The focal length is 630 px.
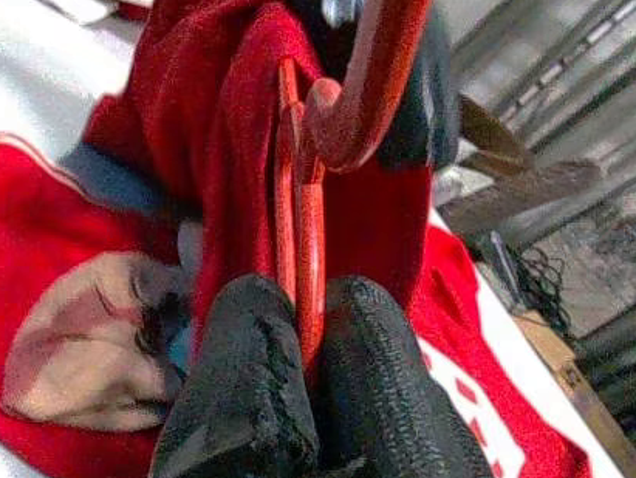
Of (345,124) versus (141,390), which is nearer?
(345,124)

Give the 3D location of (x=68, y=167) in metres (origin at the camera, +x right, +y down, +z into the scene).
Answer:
(-0.124, -0.035, 0.304)

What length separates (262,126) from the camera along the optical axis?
0.129m

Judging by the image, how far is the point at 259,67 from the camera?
135 millimetres

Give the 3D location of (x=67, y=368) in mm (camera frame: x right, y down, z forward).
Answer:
(-81, 42, 196)

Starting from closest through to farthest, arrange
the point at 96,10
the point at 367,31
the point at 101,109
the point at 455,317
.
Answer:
the point at 367,31, the point at 101,109, the point at 96,10, the point at 455,317

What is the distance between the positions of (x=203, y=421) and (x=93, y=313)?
170 millimetres

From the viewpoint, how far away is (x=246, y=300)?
80mm

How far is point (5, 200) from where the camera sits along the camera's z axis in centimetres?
24.9

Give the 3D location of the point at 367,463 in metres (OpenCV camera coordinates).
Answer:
(0.005, 0.021, 0.060)

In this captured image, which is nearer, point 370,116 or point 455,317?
point 370,116

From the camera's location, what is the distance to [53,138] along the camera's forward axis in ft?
1.024

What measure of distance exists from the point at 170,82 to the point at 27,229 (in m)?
0.093

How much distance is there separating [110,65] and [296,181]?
348 mm

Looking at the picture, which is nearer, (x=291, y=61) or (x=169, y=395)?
(x=291, y=61)

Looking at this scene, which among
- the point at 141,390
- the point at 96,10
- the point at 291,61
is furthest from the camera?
the point at 96,10

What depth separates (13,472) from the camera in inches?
7.39

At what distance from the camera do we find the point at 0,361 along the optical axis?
200 mm

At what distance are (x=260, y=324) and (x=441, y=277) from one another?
466 millimetres

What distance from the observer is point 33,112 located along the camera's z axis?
31.2 cm

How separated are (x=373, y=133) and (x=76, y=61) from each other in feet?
1.190

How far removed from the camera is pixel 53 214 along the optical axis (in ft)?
0.861

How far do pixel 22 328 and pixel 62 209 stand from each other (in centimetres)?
7.7
